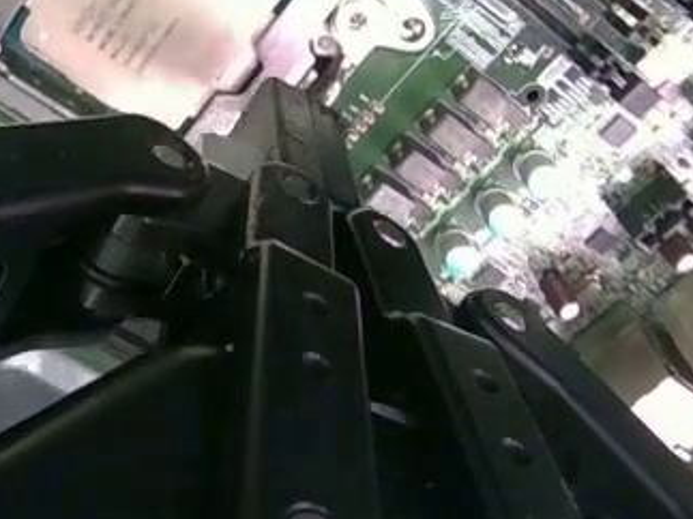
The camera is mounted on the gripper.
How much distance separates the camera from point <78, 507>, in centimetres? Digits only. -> 7
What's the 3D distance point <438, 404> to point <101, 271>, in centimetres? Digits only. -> 5
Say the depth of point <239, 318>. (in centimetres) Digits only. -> 9
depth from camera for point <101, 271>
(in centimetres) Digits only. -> 11
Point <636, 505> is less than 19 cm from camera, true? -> yes
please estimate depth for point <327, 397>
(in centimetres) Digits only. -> 8
